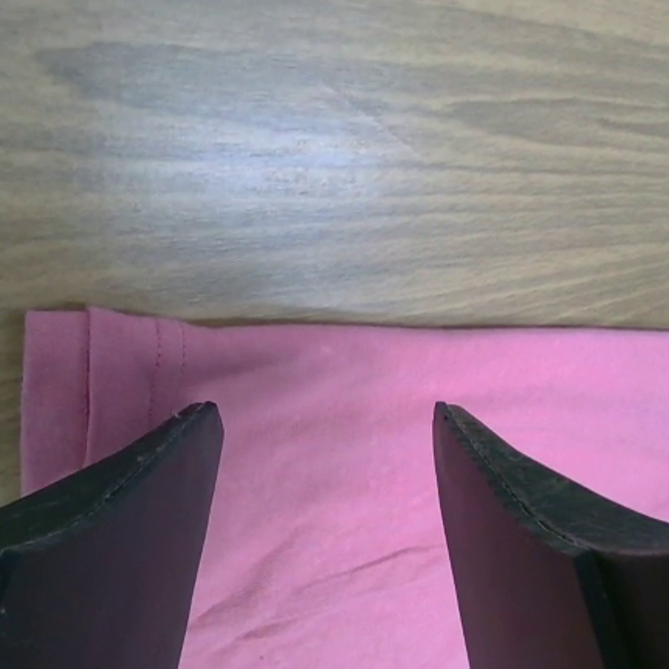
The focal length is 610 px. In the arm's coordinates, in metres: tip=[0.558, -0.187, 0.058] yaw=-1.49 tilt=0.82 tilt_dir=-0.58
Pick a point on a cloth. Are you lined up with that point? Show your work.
Cloth: pixel (325, 609)
Spot straight below the gripper: (276, 384)
Error right in the picture ~ 0.020 m
Error up in the picture ~ -0.091 m
Picture right, in the arm's axes = (cos(yaw), sin(yaw)) = (cos(-1.49), sin(-1.49)) = (0.081, -0.997)
Picture up, in the arm's axes = (-sin(yaw), cos(yaw)) = (0.997, 0.081)
Move = error right * picture right + error up * picture up = 0.020 * (0.081, -0.997) + (-0.091) * (0.997, 0.081) = (-0.089, -0.027) m
Goal = tip + move = (0.558, -0.187) + (-0.089, -0.027) = (0.469, -0.214) m
Length of the move = sqrt((-0.089)**2 + (-0.027)**2) = 0.093 m
Lined up (within 0.02 m)? 0.093 >= 0.02, so no
